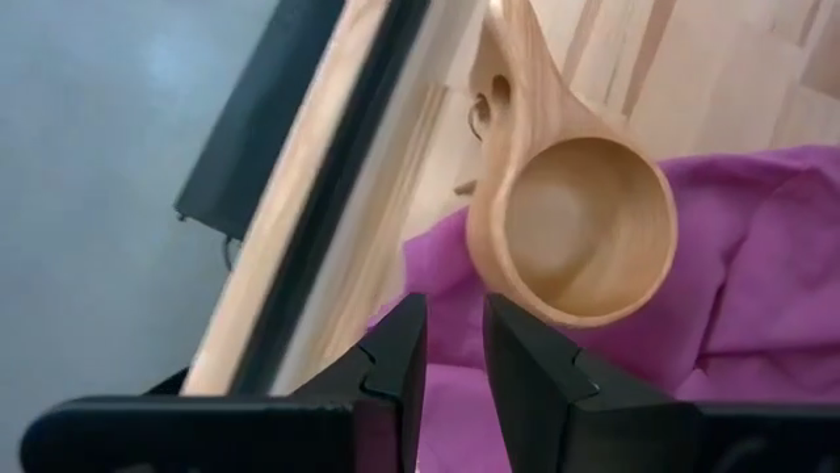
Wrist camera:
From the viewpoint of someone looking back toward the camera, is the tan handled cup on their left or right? left
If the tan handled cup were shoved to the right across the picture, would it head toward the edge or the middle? the edge
